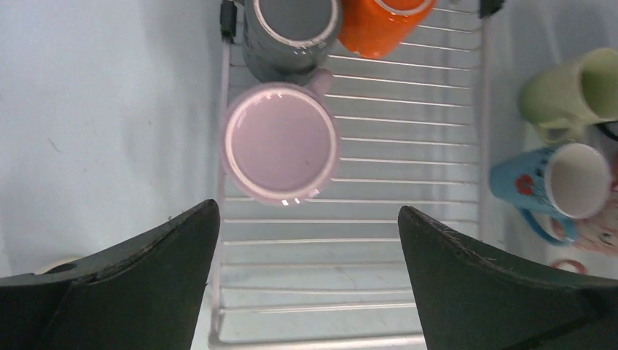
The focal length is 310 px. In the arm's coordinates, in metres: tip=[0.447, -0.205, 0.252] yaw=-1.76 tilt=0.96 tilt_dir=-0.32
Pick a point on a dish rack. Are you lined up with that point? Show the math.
Dish rack: at (312, 291)
Spot straight below the gripper: (284, 206)
Offset right in the image ≈ 0.049 m
Offset up in the image ≈ -0.110 m
Image right, in the arm's axes = (cos(yaw), sin(yaw)) = (cos(-1.76), sin(-1.76)) = (-0.188, -0.982)
Image up, in the arm's axes = (-sin(yaw), cos(yaw)) = (0.982, -0.188)
Move = offset right × image right + offset up × image up = 0.049 × (-0.188, -0.982) + (-0.110) × (0.982, -0.188) = (-0.117, -0.027) m
New position = tip + move = (0.447, -0.205) + (-0.117, -0.027) = (0.330, -0.232) m
Length of the move = √((-0.117)² + (-0.027)²) = 0.120 m
Lined up (within 0.02 m)? 0.120 ≥ 0.02, so no
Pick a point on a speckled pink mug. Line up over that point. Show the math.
Speckled pink mug: at (280, 133)
Spot straight below the gripper: (284, 206)
Offset right in the image ≈ -0.003 m
Offset up in the image ≈ 0.059 m
Image right, in the arm's axes = (cos(yaw), sin(yaw)) = (cos(-1.76), sin(-1.76)) = (-0.188, -0.982)
Image up, in the arm's axes = (-sin(yaw), cos(yaw)) = (0.982, -0.188)
Move = offset right × image right + offset up × image up = -0.003 × (-0.188, -0.982) + 0.059 × (0.982, -0.188) = (0.059, -0.008) m
New position = tip + move = (0.447, -0.205) + (0.059, -0.008) = (0.506, -0.213) m
Length of the move = √(0.059² + (-0.008)²) = 0.060 m
Lined up before moving (within 0.02 m)? 0.060 ≥ 0.02, so no
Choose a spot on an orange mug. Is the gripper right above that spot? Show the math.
Orange mug: at (380, 21)
Spot straight below the gripper: (284, 206)
Offset right in the image ≈ 0.090 m
Offset up in the image ≈ 0.169 m
Image right, in the arm's axes = (cos(yaw), sin(yaw)) = (cos(-1.76), sin(-1.76)) = (-0.188, -0.982)
Image up, in the arm's axes = (-sin(yaw), cos(yaw)) = (0.982, -0.188)
Move = offset right × image right + offset up × image up = 0.090 × (-0.188, -0.982) + 0.169 × (0.982, -0.188) = (0.149, -0.120) m
New position = tip + move = (0.447, -0.205) + (0.149, -0.120) = (0.596, -0.325) m
Length of the move = √(0.149² + (-0.120)²) = 0.191 m
Lined up (within 0.02 m)? 0.191 ≥ 0.02, so no
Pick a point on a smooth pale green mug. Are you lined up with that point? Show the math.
Smooth pale green mug: at (569, 96)
Spot straight below the gripper: (284, 206)
Offset right in the image ≈ 0.349 m
Offset up in the image ≈ 0.126 m
Image right, in the arm's axes = (cos(yaw), sin(yaw)) = (cos(-1.76), sin(-1.76)) = (-0.188, -0.982)
Image up, in the arm's axes = (-sin(yaw), cos(yaw)) = (0.982, -0.188)
Move = offset right × image right + offset up × image up = 0.349 × (-0.188, -0.982) + 0.126 × (0.982, -0.188) = (0.058, -0.366) m
New position = tip + move = (0.447, -0.205) + (0.058, -0.366) = (0.505, -0.571) m
Length of the move = √(0.058² + (-0.366)²) = 0.371 m
Lined up (within 0.02 m)? 0.371 ≥ 0.02, so no
